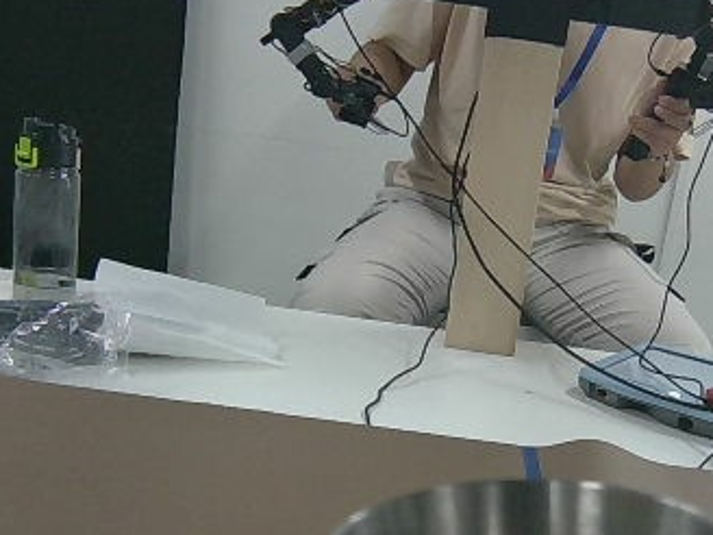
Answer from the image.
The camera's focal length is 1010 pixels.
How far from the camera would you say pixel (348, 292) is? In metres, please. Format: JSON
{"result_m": 1.47}
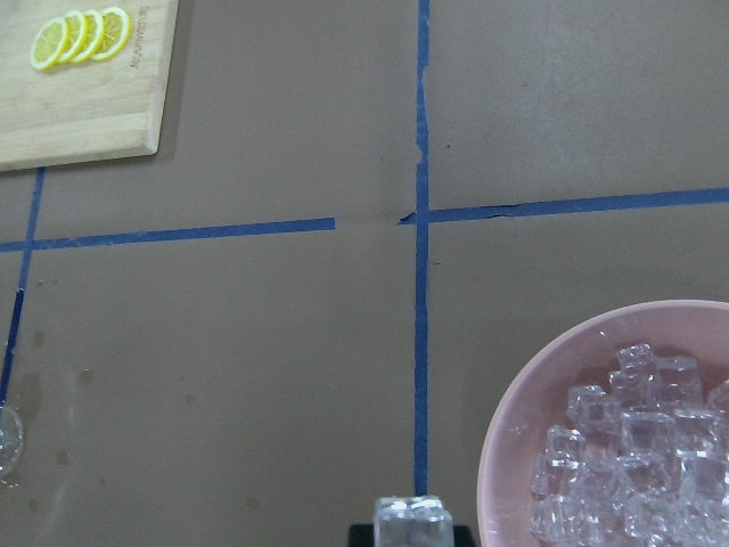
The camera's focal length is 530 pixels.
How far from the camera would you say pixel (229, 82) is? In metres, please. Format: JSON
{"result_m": 0.50}
